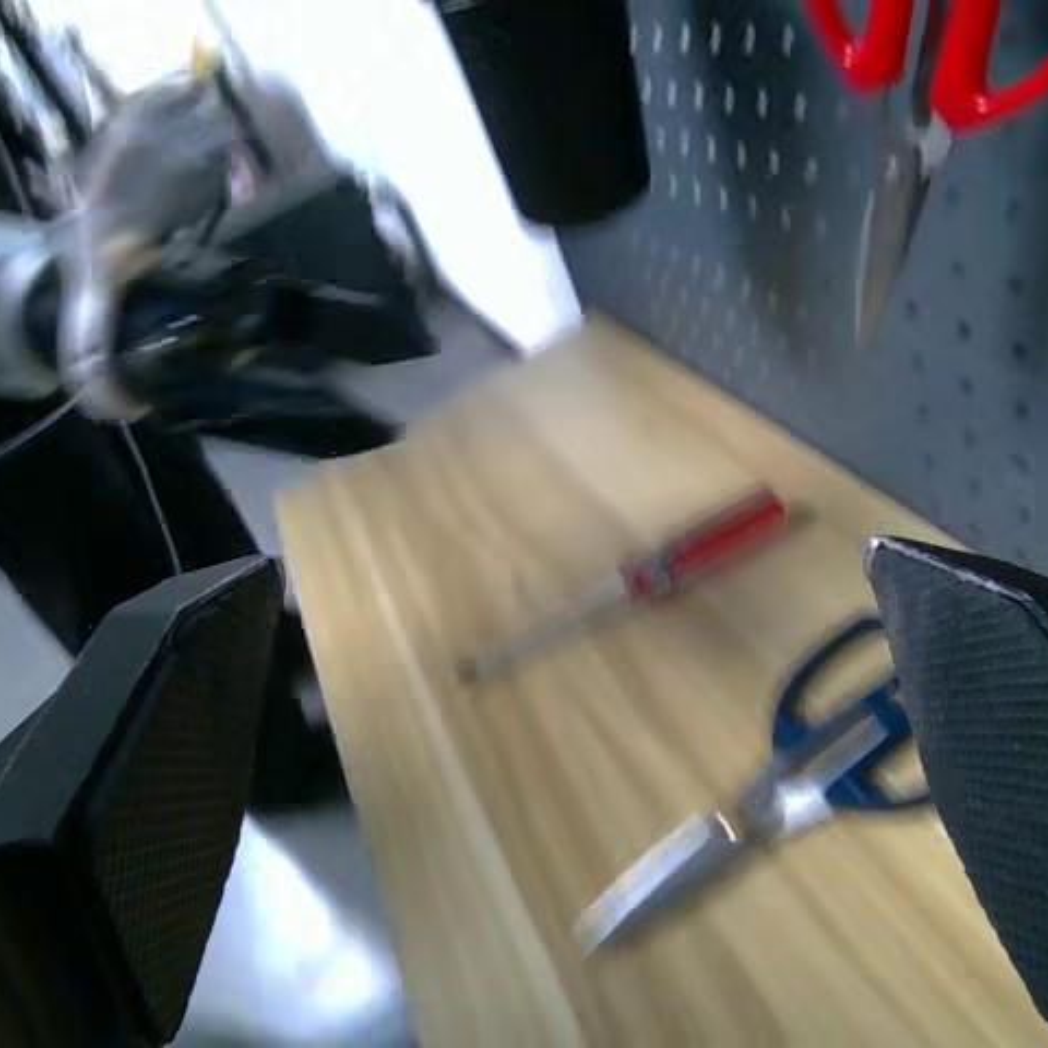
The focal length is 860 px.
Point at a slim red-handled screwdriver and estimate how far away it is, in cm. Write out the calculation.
Location: (752, 522)
Opposite edges: (461, 678), (784, 505)
Span in the image = sqrt((784 - 461)**2 + (678 - 505)**2) = 366 px
Real span ~ 17.8 cm
Depth = focal length * real span / span in the image = 860 * 17.8 / 366 = 41.8 cm
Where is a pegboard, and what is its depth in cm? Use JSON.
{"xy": [1022, 405], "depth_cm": 29.5}
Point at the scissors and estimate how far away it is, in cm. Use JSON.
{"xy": [819, 773], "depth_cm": 31.0}
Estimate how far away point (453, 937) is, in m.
0.321
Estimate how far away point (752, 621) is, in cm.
37.8
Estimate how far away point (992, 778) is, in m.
0.078
